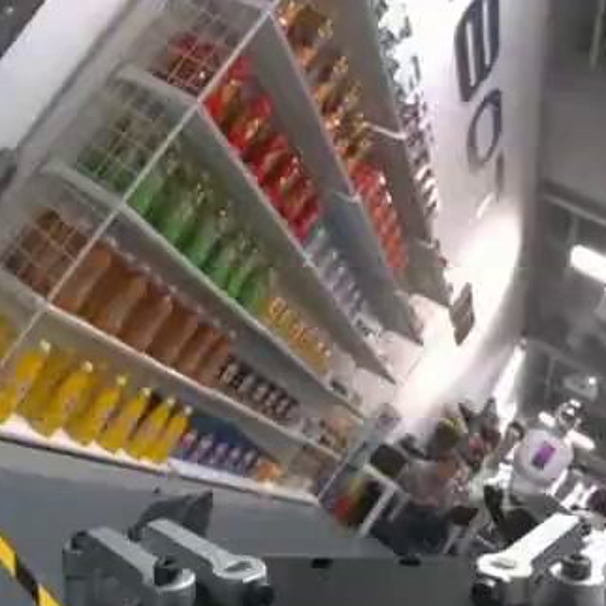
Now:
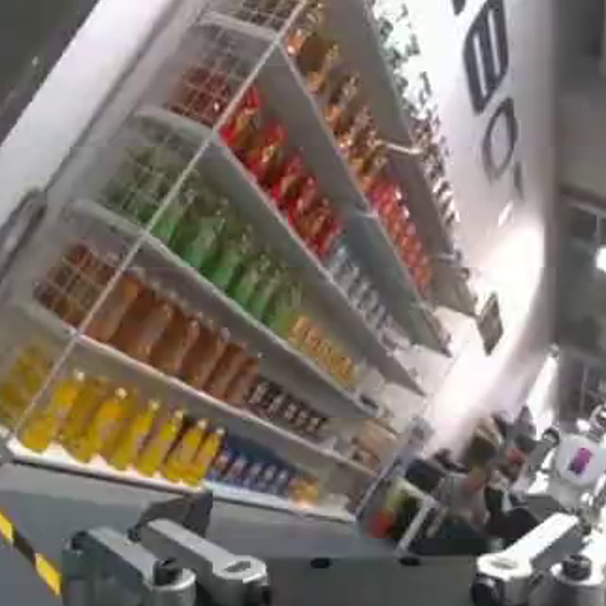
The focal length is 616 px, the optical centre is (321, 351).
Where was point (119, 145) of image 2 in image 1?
[97, 108]
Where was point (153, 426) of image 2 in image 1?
[119, 402]
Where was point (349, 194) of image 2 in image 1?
[332, 176]
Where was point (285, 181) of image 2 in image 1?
[268, 158]
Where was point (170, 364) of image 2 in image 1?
[140, 339]
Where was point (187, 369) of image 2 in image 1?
[157, 345]
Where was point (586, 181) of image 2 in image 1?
[566, 179]
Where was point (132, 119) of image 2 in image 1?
[113, 81]
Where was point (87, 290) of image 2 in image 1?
[57, 258]
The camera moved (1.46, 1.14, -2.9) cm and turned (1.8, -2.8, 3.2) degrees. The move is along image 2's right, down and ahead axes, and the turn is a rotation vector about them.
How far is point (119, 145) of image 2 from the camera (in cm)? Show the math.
In image 1: (97, 108)
Lens distortion: small
Corrected for the turn = (97, 108) rotated by (-1.8, 2.8, -3.2) degrees = (121, 146)
Parallax in x = 121 - 119 = 2 px, too small to triangulate
Depth by eye ≈ 156.0 cm
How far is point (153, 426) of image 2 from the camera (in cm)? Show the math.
In image 1: (119, 402)
Lens distortion: small
Corrected for the turn = (119, 402) rotated by (-1.8, 2.8, -3.2) degrees = (155, 431)
Parallax in y = 431 - 426 = 5 px, too small to triangulate
Depth by eye ≈ 186.6 cm
